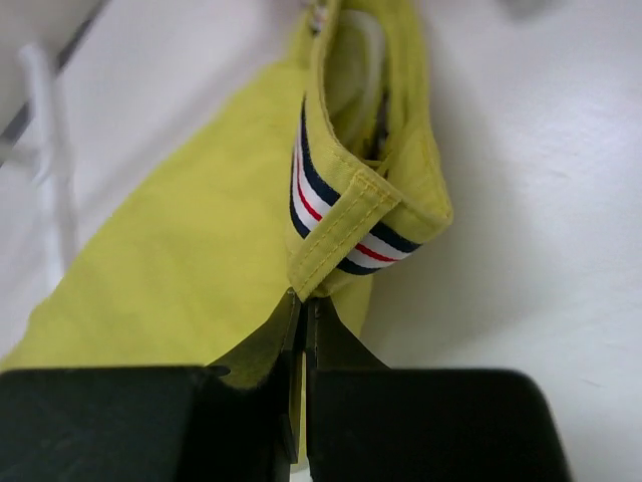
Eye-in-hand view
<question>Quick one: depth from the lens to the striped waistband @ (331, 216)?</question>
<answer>0.119 m</answer>
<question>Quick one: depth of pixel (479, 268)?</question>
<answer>0.219 m</answer>
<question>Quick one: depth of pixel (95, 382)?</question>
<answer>0.033 m</answer>
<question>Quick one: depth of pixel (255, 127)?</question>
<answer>0.285 m</answer>
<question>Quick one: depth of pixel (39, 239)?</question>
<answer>0.566 m</answer>
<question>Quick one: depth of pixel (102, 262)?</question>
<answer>0.362 m</answer>
